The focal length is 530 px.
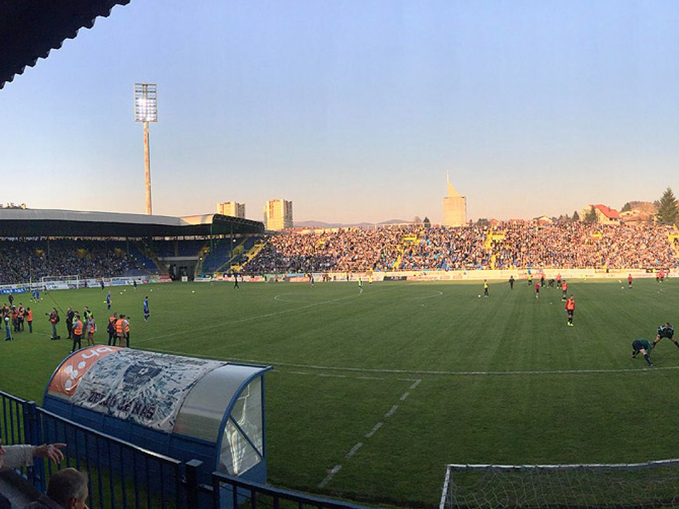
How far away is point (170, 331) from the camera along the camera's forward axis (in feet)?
81.9

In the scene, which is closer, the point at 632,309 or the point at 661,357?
the point at 661,357

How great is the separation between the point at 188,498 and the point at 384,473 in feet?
18.5

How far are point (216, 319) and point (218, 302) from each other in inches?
377

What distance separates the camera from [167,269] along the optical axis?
76.0 meters

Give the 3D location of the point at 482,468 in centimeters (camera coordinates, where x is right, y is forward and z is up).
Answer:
(232, 865, -347)

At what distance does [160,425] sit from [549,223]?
7663 centimetres

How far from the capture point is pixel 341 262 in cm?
7115

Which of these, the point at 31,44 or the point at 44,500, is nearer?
the point at 44,500

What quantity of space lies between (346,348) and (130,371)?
37.6 ft

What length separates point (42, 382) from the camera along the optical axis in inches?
608

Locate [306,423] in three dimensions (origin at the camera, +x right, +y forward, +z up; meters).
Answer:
(-0.74, 11.61, -3.74)

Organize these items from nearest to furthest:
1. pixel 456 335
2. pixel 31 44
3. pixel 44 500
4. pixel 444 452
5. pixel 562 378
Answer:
pixel 44 500 < pixel 31 44 < pixel 444 452 < pixel 562 378 < pixel 456 335

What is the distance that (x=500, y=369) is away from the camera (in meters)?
16.2

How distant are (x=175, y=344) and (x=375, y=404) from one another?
448 inches

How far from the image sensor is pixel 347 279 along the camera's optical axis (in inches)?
2440

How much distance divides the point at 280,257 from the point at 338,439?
63582 millimetres

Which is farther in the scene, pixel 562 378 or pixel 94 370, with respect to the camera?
pixel 562 378

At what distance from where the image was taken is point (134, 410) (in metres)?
8.55

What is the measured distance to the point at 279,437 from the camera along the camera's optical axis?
1075cm

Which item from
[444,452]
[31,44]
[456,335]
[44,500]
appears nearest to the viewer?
[44,500]

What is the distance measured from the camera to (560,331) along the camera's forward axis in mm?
22864

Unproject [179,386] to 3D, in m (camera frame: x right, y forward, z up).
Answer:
(-2.60, 8.40, -2.15)
